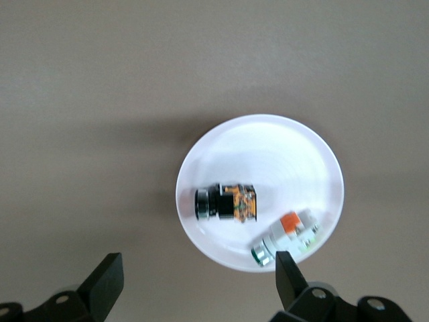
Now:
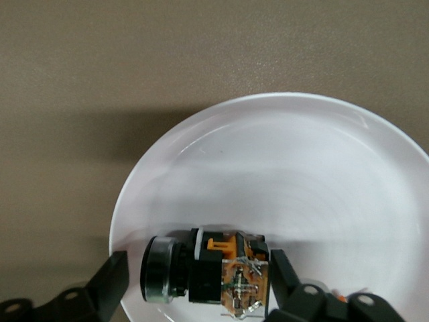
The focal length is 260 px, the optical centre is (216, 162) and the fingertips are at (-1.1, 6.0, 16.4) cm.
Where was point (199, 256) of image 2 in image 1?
[222, 194]
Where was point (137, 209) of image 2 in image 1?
[187, 176]
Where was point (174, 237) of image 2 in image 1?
[208, 189]
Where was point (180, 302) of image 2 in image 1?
[214, 220]
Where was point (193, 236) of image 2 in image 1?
[218, 185]
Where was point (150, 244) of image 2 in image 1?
[196, 193]
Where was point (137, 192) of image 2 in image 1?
[186, 167]
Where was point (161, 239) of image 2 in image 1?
[201, 190]
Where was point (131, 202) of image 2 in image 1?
[184, 173]
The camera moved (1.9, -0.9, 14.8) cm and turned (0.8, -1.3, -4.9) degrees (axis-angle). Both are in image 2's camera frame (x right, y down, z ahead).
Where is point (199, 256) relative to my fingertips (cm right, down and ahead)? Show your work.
In image 1: (222, 194)
Lens distortion: small
Corrected for the turn = (222, 194) rotated by (-0.8, 1.3, 4.9) degrees = (225, 198)
Parallax in y = 198 - 256 = -58 px
Pixels from centre = 198 - 162 = 36 px
Depth = (focal length * move down - pixels from centre * move ahead) / parallax = (260 * (-0.9) - 36 * 14.8) / (-58) = (-234 - 532.8) / (-58) = -766.8 / (-58) = 13.2 cm
Right of the camera = (x - centre x) * depth / focal length = (199 - 216) * 13.2 / 260 = -0.9 cm
Down from the camera = (y - centre y) * depth / focal length = (256 - 162) * 13.2 / 260 = 4.8 cm
Offset = (right, down, depth) - fingertips = (-0.9, 4.8, 13.2) - (-1.1, 6.0, 16.4) = (0.2, -1.2, -3.2) cm
If I closed now, would that point be between the fingertips? maybe
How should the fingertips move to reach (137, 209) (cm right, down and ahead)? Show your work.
In image 1: (187, 176)
Lens distortion: small
Corrected for the turn = (187, 176) rotated by (-0.8, 1.3, 4.9) degrees = (192, 177)
Parallax in x = 192 - 137 = 55 px
Pixels from centre = 192 - 216 = -24 px
Depth = (focal length * move right - pixels from centre * move ahead) / parallax = (260 * 1.9 - (-24) * 14.8) / 55 = (494 - (-355.2)) / 55 = 849.2 / 55 = 15.4 cm
Right of the camera = (x - centre x) * depth / focal length = (137 - 216) * 15.4 / 260 = -4.7 cm
Down from the camera = (y - centre y) * depth / focal length = (209 - 162) * 15.4 / 260 = 2.8 cm
Offset = (right, down, depth) - fingertips = (-4.7, 2.8, 15.4) - (-1.1, 6.0, 16.4) = (-3.6, -3.2, -1.0) cm
If I closed now, would that point be between the fingertips? no
